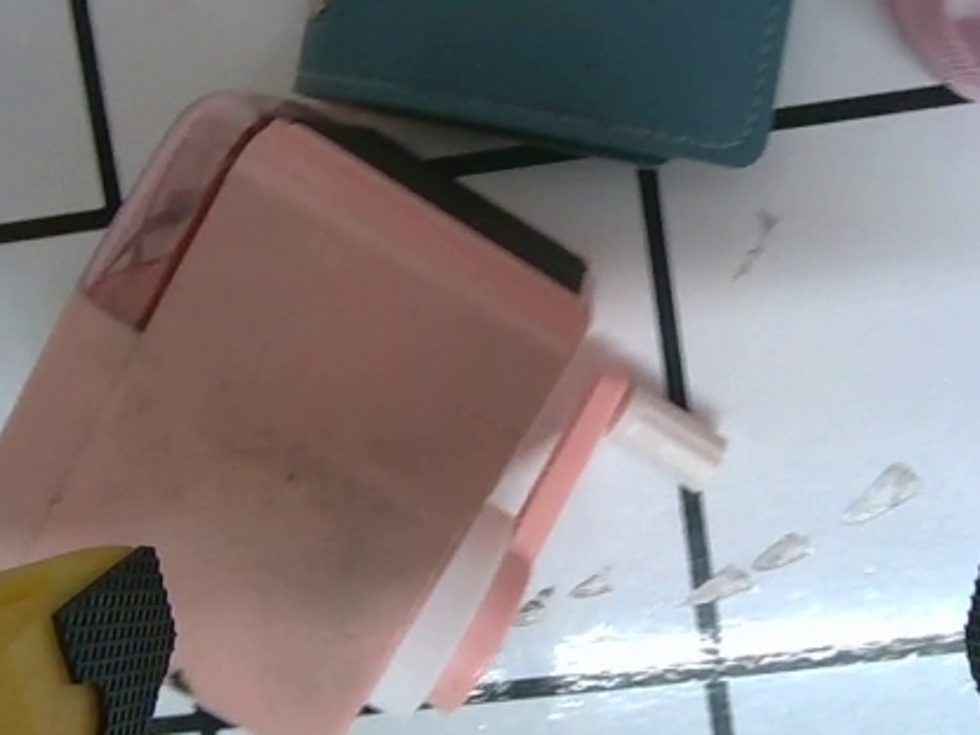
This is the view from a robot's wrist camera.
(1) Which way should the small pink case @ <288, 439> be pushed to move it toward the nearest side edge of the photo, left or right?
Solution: left
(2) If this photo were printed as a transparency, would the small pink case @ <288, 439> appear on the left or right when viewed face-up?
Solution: left
